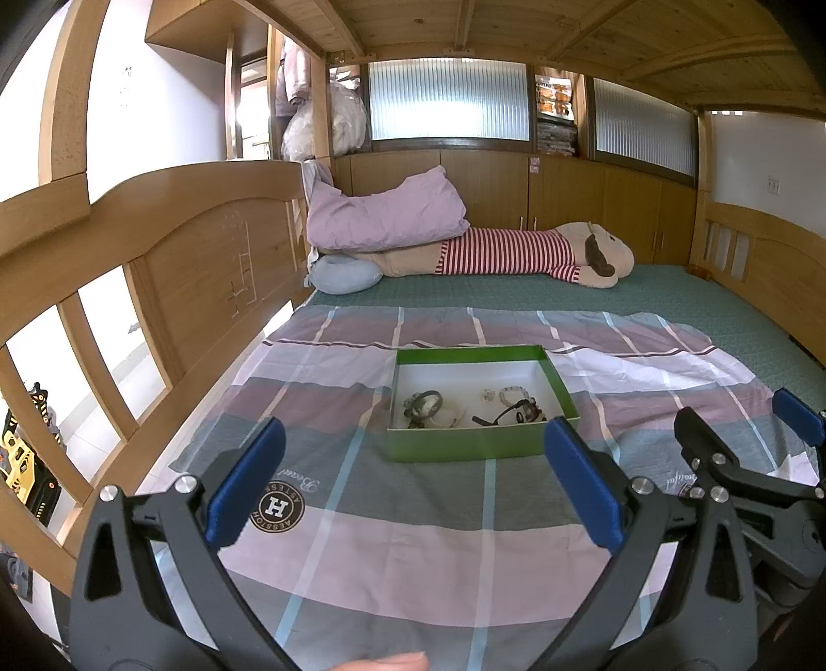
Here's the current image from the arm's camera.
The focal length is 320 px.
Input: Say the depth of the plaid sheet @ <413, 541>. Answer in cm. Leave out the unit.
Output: 32
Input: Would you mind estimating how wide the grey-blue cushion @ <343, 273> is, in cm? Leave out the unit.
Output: 13
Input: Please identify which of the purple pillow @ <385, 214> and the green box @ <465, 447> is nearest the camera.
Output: green box
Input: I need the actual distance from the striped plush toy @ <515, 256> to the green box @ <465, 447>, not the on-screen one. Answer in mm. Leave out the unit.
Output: 867
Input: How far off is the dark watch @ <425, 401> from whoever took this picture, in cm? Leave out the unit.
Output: 50
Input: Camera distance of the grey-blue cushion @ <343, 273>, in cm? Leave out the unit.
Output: 99
